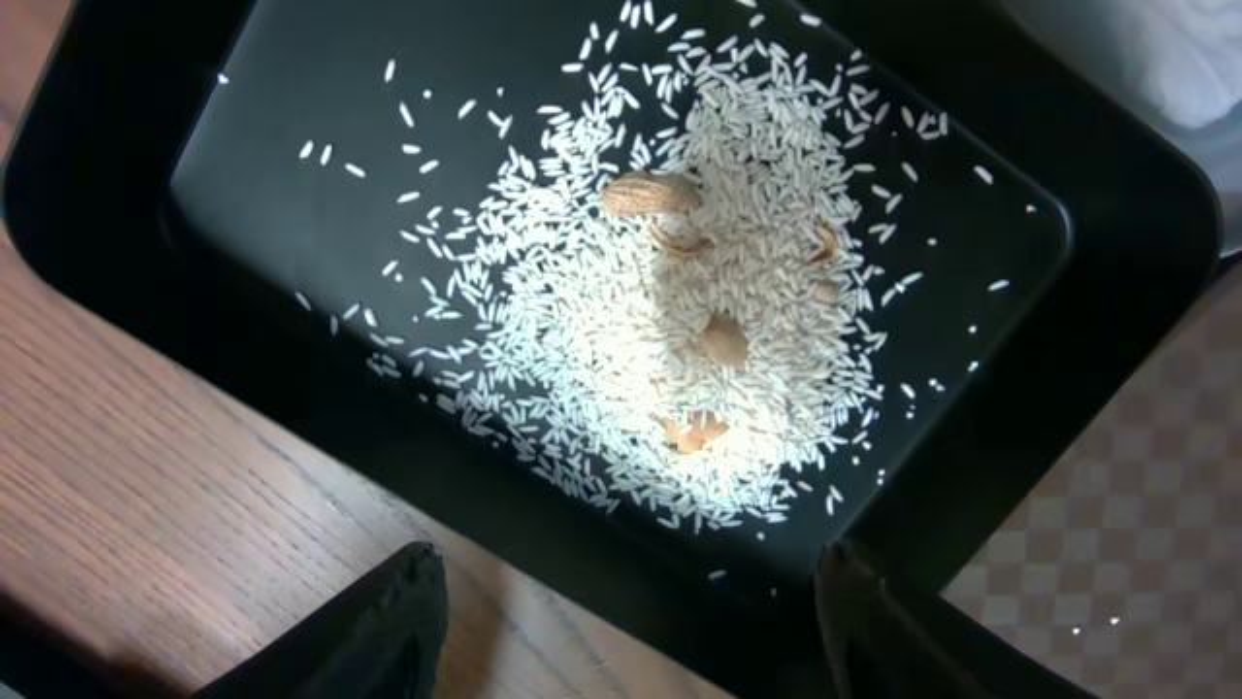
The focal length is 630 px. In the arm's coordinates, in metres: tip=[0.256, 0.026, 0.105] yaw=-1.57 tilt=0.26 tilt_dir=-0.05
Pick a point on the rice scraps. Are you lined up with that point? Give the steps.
Rice scraps: at (660, 332)
Where the gripper would land: (618, 387)
Error right in the picture ≈ 0.013 m
Error up in the picture ≈ 0.018 m
Picture right, in the arm's axes = (cos(yaw), sin(yaw)) = (cos(-1.57), sin(-1.57)) = (0.001, -1.000)
Picture up, in the arm's axes = (-sin(yaw), cos(yaw)) = (1.000, 0.001)
Move = error right * picture right + error up * picture up = 0.013 * (0.001, -1.000) + 0.018 * (1.000, 0.001) = (0.018, -0.013) m
New position = tip + move = (0.256, 0.026) + (0.018, -0.013) = (0.274, 0.013) m
Distance to move = sqrt(0.018^2 + (-0.013)^2) = 0.022 m
Lined up (within 0.02 m)? 0.022 >= 0.02, so no
